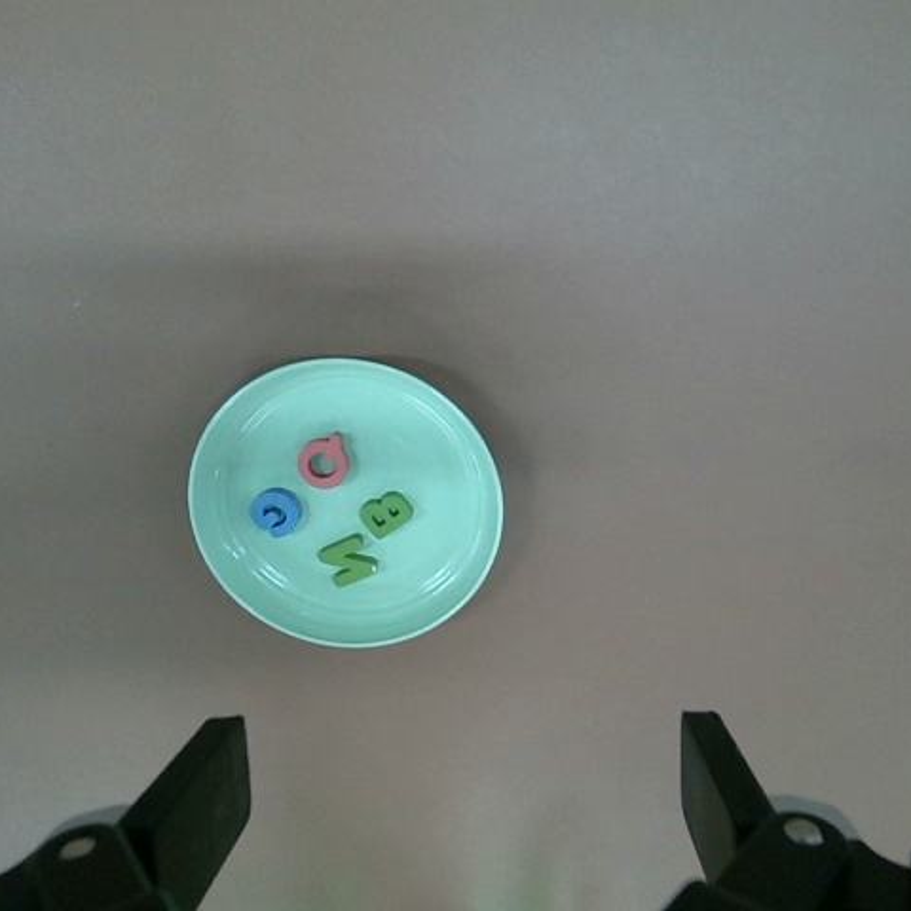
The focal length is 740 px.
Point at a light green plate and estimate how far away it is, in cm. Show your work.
Position in the image: (409, 441)
Edge pixels: (188, 502), (501, 502)
Apparent size = 501 − 188 = 313 px
Actual size ≈ 19.7 cm
Distance = focal length × actual size / apparent size = 740 × 19.7 / 313 = 46.6 cm
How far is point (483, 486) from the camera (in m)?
0.477
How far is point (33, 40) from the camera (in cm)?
40.2
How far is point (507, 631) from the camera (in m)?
0.525
